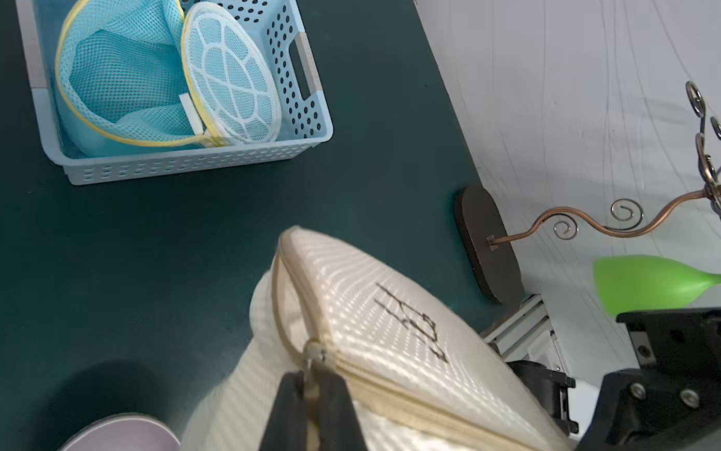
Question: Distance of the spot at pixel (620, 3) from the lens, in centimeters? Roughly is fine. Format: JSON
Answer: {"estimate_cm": 61}

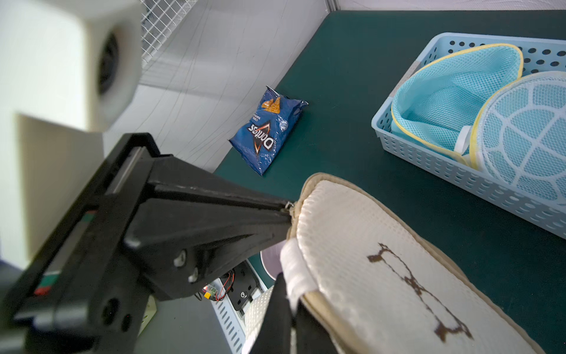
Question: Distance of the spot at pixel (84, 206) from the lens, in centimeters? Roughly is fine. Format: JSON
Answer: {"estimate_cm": 9}

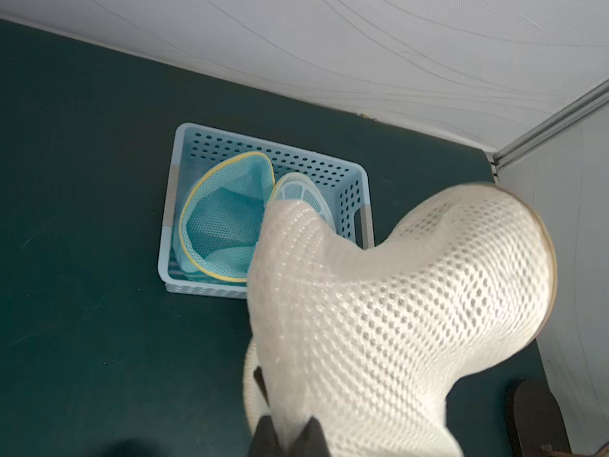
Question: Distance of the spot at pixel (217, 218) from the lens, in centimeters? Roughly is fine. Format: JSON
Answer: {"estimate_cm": 51}

